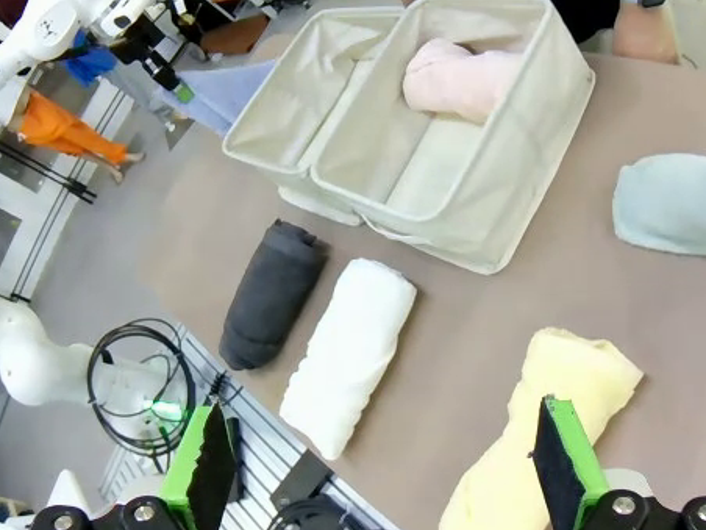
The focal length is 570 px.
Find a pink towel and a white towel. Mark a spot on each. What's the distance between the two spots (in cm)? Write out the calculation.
Pink towel: pixel (447, 78), depth ≈ 62.8 cm
White towel: pixel (353, 340), depth ≈ 61.0 cm
Offset in the image plane ≈ 31.1 cm
Depth offset = 62.8 - 61.0 = 1.8 cm
Distance = √(offset in the image plane² + depth offset²) = √(31.1² + 1.8²) = 31.2 cm
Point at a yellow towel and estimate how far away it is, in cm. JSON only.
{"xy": [492, 519], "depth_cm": 44.2}
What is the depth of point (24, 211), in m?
3.805
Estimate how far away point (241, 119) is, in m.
0.818
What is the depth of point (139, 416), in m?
0.989
